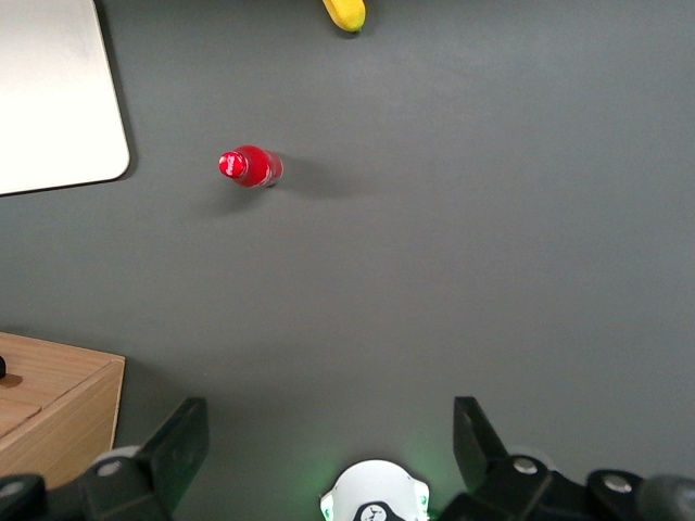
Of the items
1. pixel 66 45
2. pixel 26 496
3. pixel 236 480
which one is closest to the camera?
pixel 26 496

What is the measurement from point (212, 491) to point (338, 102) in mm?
692

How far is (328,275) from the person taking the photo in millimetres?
667

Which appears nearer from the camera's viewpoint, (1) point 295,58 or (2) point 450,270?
(1) point 295,58

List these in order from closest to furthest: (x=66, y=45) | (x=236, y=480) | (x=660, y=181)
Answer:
(x=66, y=45), (x=660, y=181), (x=236, y=480)

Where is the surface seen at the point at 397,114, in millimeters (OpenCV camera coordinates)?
(68, -219, 623)

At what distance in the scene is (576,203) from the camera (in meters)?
0.644

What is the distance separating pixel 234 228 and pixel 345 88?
27.0 cm

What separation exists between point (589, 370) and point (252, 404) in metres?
0.569

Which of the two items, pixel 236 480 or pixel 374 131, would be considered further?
pixel 236 480

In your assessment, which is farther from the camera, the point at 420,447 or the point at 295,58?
the point at 420,447

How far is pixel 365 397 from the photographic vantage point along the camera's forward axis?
0.708 metres

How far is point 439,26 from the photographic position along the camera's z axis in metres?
0.601

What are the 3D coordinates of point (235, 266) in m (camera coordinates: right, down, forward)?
(-0.185, 0.008, 0.659)

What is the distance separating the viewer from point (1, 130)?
2.001 feet

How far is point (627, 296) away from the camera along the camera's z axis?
0.673m

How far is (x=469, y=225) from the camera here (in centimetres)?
65.1

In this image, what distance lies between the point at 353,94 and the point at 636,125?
42.8 cm

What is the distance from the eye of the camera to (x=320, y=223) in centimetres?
65.1

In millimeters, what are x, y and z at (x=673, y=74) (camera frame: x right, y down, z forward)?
(473, -275, 610)

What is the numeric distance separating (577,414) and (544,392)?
2.86 inches

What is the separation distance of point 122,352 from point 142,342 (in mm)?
39

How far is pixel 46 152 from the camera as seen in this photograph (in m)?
0.618
